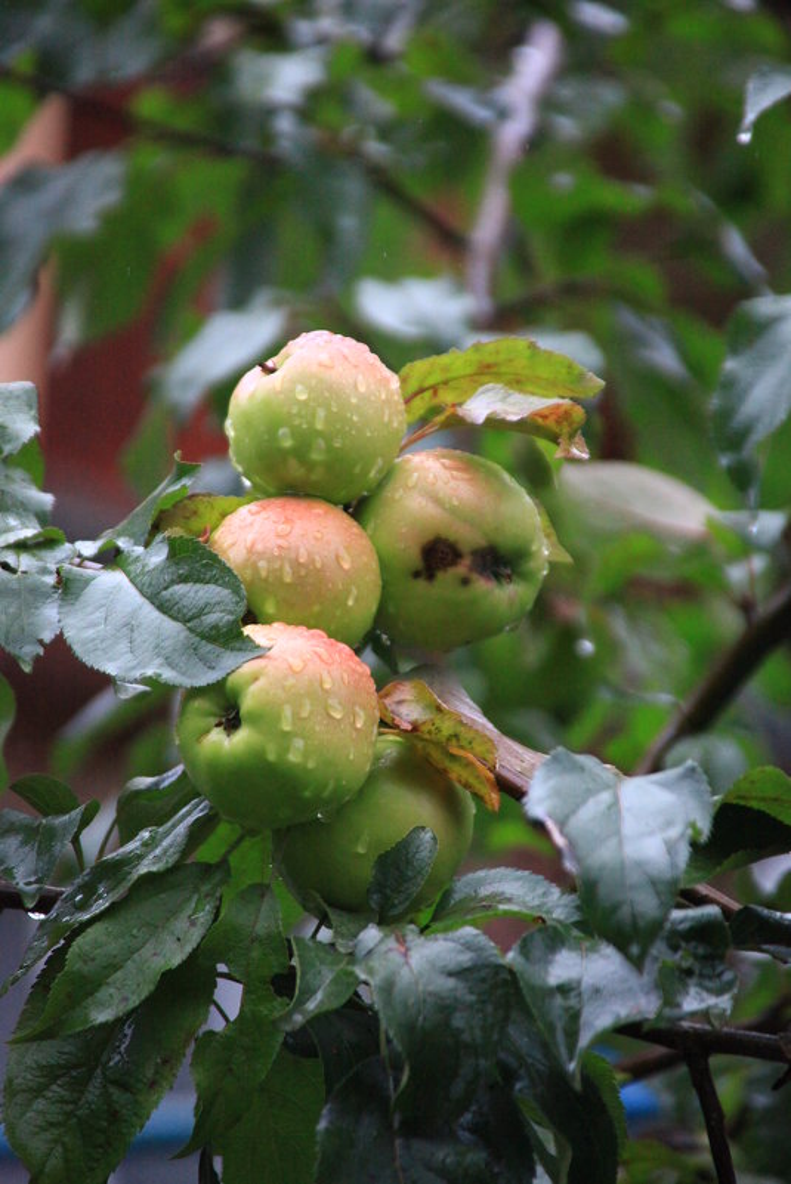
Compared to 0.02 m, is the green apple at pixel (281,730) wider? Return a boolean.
True
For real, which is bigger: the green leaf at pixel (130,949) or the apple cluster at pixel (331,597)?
apple cluster
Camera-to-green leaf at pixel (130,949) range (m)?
0.577
